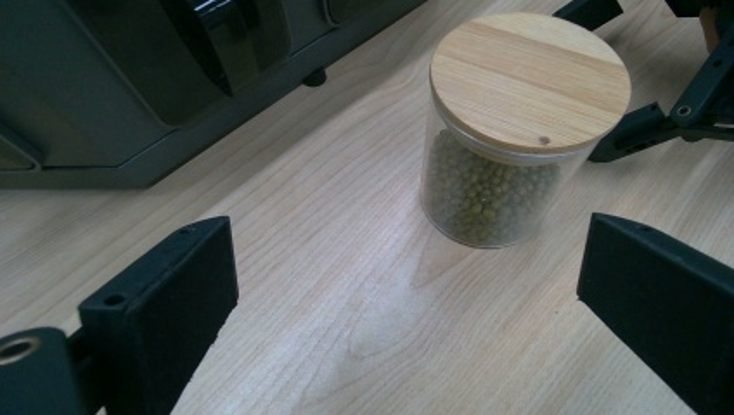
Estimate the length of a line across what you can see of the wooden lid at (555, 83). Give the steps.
True span ≈ 6.6 cm
Endpoints: (431, 83), (629, 83)
Apparent span = 629 − 431 = 198 px
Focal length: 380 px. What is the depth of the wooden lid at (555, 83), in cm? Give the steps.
Distance = focal length × true span / apparent span = 380 × 6.6 / 198 = 12.7 cm
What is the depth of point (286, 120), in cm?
22.5
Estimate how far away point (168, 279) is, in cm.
6.6
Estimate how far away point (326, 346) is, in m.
0.161
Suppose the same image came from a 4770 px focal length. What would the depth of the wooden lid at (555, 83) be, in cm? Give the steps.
Distance = focal length × true span / apparent span = 4770 × 6.6 / 198 = 159.0 cm
